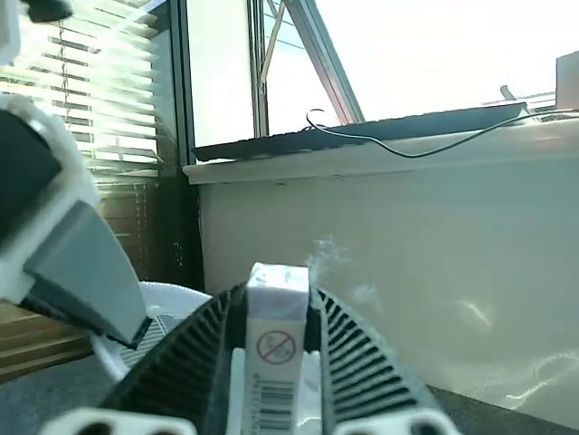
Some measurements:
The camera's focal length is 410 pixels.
<question>Depth of the small white eraser at (273, 349) from the viewer? I need it in cm.</question>
<answer>12.0</answer>
<question>Depth of point (385, 278) from the viewer? I need it in cm.</question>
<answer>47.3</answer>
<question>Depth of point (301, 133) from the viewer? I need it in cm.</question>
<answer>48.2</answer>
<question>Depth of point (205, 231) from the viewer? I need it in cm.</question>
<answer>71.8</answer>
<question>Depth of point (531, 55) from the viewer? I need it in cm.</question>
<answer>71.4</answer>
<question>Depth of point (522, 359) from the viewer? I need it in cm.</question>
<answer>37.9</answer>
<question>I need the actual distance from point (385, 278) to the small white eraser at (273, 349), not the on-screen one. I need it in cm.</question>
<answer>37.0</answer>
